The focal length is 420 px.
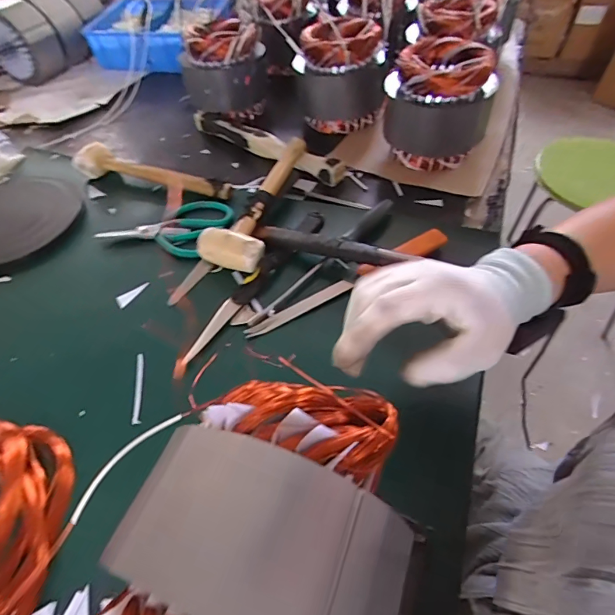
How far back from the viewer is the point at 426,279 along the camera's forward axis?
0.895ft

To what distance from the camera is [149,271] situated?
1.791 ft

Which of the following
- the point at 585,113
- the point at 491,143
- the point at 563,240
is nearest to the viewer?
the point at 563,240

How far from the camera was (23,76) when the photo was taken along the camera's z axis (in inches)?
39.65

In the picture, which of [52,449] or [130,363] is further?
[130,363]

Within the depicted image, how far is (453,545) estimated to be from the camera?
52.1cm

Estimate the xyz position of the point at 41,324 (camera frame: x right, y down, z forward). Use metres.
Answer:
(-0.321, 0.021, 0.508)

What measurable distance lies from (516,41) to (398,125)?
0.57 m

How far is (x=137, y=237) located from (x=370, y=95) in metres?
0.45

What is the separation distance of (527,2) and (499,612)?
1.01m

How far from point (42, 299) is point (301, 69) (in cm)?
55.6

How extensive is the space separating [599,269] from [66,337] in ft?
1.85

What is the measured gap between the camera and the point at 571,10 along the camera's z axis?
191.2 cm

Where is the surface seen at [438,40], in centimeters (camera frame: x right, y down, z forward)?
(19.6, -39.8, 62.6)

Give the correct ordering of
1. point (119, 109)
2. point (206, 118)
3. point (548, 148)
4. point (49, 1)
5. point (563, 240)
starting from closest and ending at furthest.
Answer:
point (563, 240) → point (206, 118) → point (119, 109) → point (49, 1) → point (548, 148)

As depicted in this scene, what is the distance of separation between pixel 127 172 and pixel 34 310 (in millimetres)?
287

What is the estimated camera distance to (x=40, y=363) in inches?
18.77

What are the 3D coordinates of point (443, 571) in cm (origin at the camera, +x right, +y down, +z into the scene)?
(16.4, 31.8, 50.8)

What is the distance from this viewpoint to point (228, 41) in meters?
0.75

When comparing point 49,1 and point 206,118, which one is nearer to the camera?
point 206,118

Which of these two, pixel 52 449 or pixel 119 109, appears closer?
pixel 52 449

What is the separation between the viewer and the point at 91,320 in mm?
510

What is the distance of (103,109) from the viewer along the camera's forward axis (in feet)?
3.00
